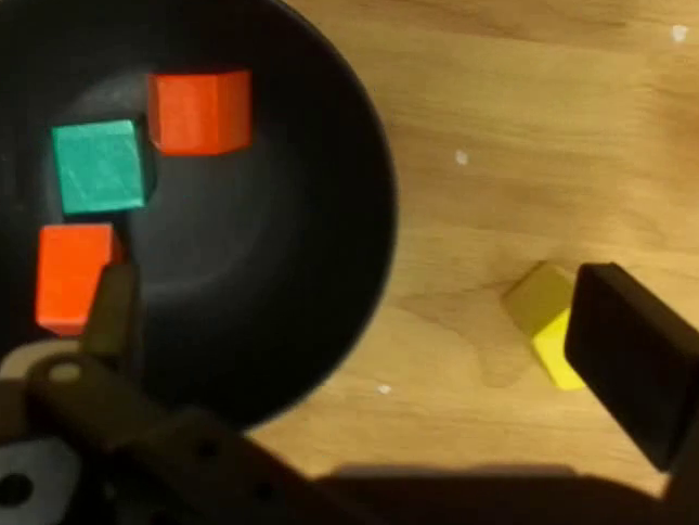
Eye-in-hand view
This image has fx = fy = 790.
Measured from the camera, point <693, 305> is 36.4cm away.
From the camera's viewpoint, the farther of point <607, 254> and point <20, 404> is point <607, 254>.
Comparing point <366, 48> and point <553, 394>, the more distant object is point <553, 394>.
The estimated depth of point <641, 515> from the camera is 9.1cm.
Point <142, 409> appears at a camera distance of 10.2cm.
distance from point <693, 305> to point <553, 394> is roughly 6.8cm
